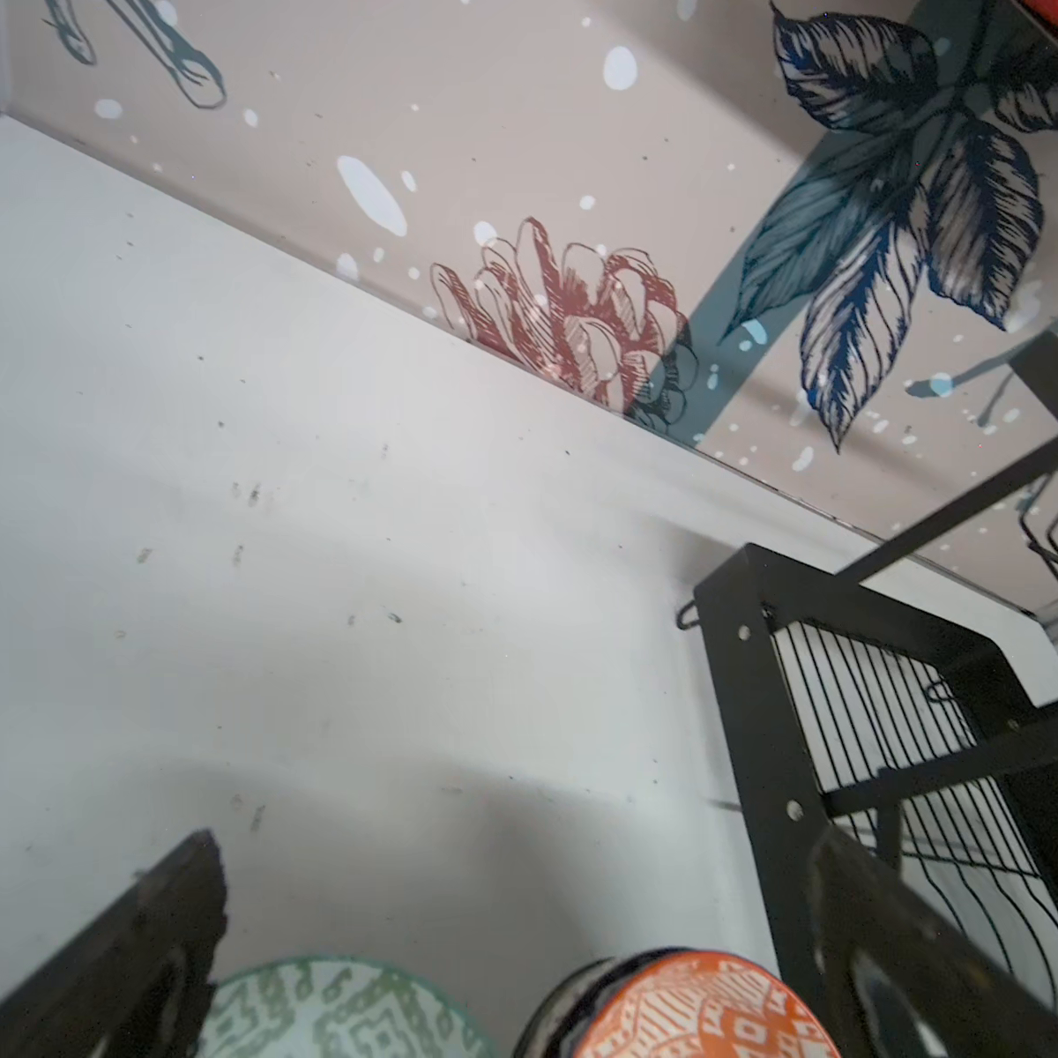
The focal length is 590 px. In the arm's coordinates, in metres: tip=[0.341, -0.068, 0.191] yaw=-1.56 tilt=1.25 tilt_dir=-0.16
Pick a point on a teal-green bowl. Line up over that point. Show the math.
Teal-green bowl: pixel (328, 1015)
Where the gripper would land: (356, 943)
Gap right in the picture ≈ -0.003 m
Gap up in the picture ≈ -0.014 m
Picture right, in the arm's axes = (cos(yaw), sin(yaw)) = (cos(-1.56), sin(-1.56)) = (0.011, -1.000)
Picture up, in the arm's axes = (-sin(yaw), cos(yaw)) = (1.000, 0.011)
Move = gap right × picture right + gap up × picture up = -0.003 × (0.011, -1.000) + (-0.014) × (1.000, 0.011) = (-0.014, 0.003) m
New position = tip + move = (0.341, -0.068) + (-0.014, 0.003) = (0.327, -0.065) m
Distance to move = √((-0.014)² + 0.003²) = 0.014 m
Already lined up (within 0.02 m)? 0.014 < 0.02, so yes
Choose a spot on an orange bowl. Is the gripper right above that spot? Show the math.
Orange bowl: pixel (696, 1009)
Where the gripper would land: (356, 943)
Gap right in the picture ≈ 0.098 m
Gap up in the picture ≈ -0.010 m
Picture right, in the arm's axes = (cos(yaw), sin(yaw)) = (cos(-1.56), sin(-1.56)) = (0.011, -1.000)
Picture up, in the arm's axes = (-sin(yaw), cos(yaw)) = (1.000, 0.011)
Move = gap right × picture right + gap up × picture up = 0.098 × (0.011, -1.000) + (-0.010) × (1.000, 0.011) = (-0.009, -0.098) m
New position = tip + move = (0.341, -0.068) + (-0.009, -0.098) = (0.332, -0.166) m
Distance to move = √((-0.009)² + (-0.098)²) = 0.098 m
Lined up (within 0.02 m)? 0.098 ≥ 0.02, so no
